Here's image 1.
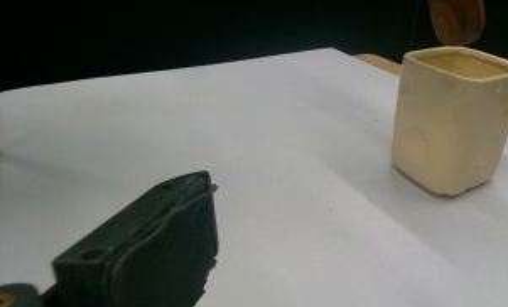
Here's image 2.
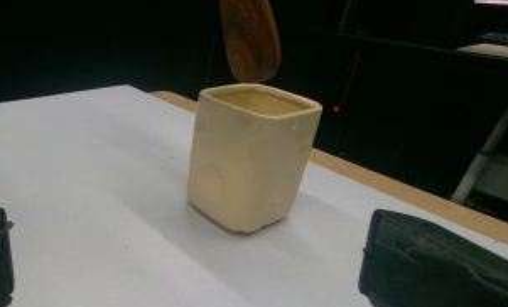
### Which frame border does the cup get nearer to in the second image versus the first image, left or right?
left

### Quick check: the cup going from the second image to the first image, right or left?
right

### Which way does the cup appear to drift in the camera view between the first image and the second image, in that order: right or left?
left

